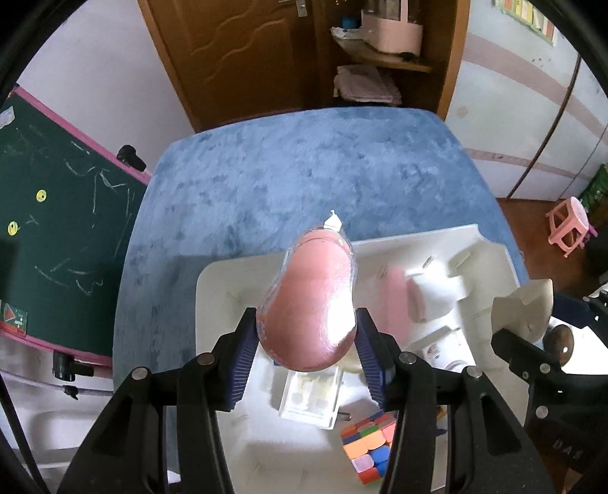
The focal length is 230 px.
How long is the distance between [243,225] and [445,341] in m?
0.287

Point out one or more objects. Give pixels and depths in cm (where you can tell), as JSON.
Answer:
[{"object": "clear flat box", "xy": [313, 397]}, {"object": "pink stool", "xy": [570, 224]}, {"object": "green chalkboard", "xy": [49, 213]}, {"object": "white tray", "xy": [216, 289], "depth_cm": 20.9}, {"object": "wooden door", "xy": [235, 49]}, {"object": "blue fuzzy cloth", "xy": [288, 171], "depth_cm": 34.6}]

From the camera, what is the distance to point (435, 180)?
1.028 feet

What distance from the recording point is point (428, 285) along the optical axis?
0.226 metres

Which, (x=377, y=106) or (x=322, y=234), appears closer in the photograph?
(x=322, y=234)

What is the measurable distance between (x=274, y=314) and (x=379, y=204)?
10.05 inches

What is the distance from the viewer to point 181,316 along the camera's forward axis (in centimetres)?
26.2

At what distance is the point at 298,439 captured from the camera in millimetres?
190

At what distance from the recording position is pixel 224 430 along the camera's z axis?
15.6cm

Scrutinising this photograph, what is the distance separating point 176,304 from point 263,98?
1.253 meters

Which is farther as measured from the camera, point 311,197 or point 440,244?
point 311,197

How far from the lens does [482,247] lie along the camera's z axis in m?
0.202

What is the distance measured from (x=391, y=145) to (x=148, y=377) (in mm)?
426

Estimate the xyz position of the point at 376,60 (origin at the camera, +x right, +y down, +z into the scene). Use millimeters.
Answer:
(220, -600, 512)

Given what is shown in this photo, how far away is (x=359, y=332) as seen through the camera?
9.4 cm

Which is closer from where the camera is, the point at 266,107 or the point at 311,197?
the point at 311,197

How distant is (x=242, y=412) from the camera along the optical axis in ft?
0.665

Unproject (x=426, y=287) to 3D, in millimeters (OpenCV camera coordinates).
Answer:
(130, 35, 225)
